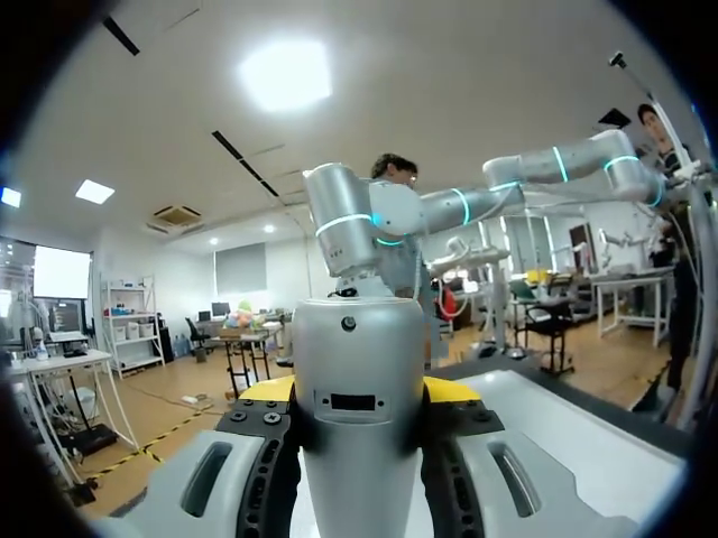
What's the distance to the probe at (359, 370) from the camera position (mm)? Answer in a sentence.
From the lens, the probe at (359, 370) is about 72 mm away.

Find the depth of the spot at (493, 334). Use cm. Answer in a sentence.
The spot at (493, 334) lies at roughly 194.4 cm from the camera.

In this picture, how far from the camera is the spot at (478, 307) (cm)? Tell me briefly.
The spot at (478, 307) is at a depth of 442.4 cm.

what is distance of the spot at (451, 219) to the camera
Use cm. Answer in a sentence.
The spot at (451, 219) lies at roughly 49.5 cm from the camera.

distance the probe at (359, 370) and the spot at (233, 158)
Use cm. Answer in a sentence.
The actual distance between the probe at (359, 370) and the spot at (233, 158) is close to 291.2 cm.

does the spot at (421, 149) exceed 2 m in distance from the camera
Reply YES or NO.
YES

